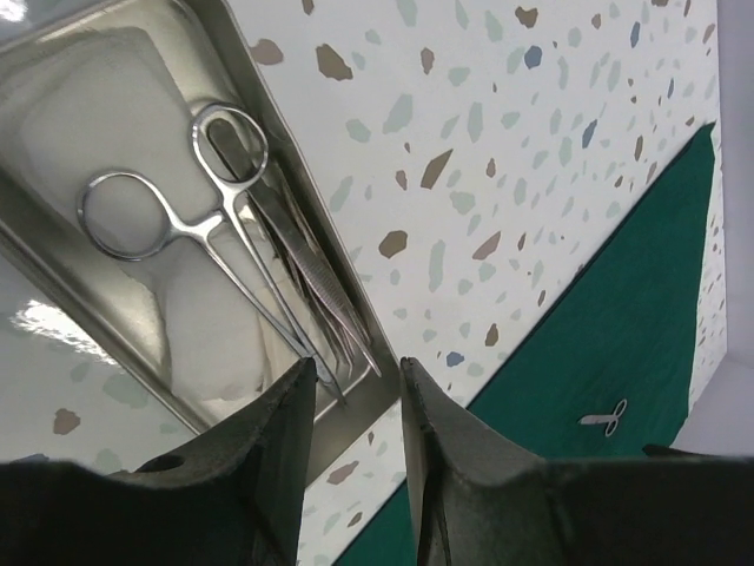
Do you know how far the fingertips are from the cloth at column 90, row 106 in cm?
11.2 cm

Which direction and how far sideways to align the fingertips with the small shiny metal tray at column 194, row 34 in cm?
5.4 cm to the left

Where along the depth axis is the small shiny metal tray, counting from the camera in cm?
14.9 cm

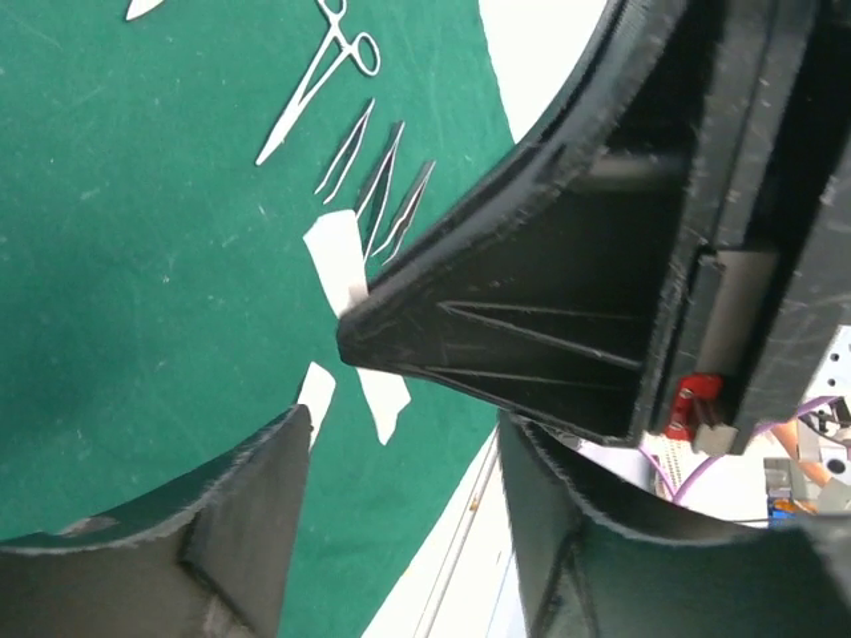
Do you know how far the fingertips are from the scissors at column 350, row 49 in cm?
29.6 cm

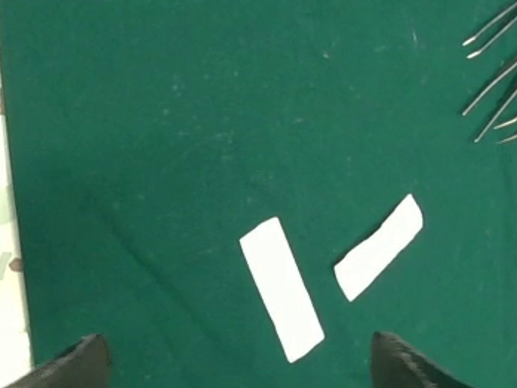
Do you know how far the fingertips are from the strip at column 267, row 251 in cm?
12.7 cm

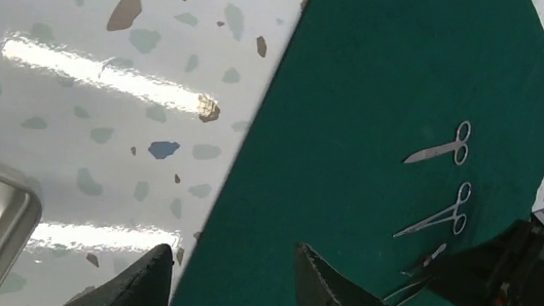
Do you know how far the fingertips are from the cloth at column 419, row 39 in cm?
31.6 cm

